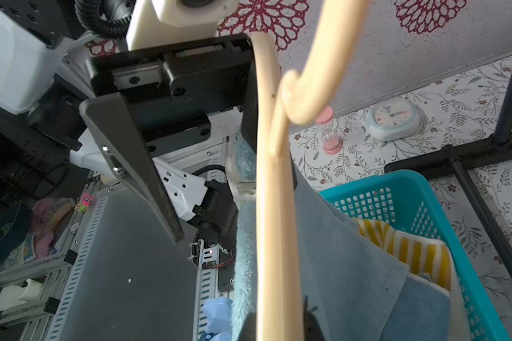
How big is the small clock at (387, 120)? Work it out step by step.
True span ≈ 10.8 cm
Edges: (367, 126), (418, 112)
Span in pixels = √((418 − 367)² + (126 − 112)²) = 53 px
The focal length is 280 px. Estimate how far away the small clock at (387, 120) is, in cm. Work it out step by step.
Depth = focal length × true span / span in pixels = 280 × 10.8 / 53 = 57.1 cm
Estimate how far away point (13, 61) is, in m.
0.221
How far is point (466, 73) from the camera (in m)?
0.654
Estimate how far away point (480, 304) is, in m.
0.314
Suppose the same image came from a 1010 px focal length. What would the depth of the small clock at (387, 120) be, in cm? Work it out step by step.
Depth = focal length × true span / span in pixels = 1010 × 10.8 / 53 = 205.8 cm
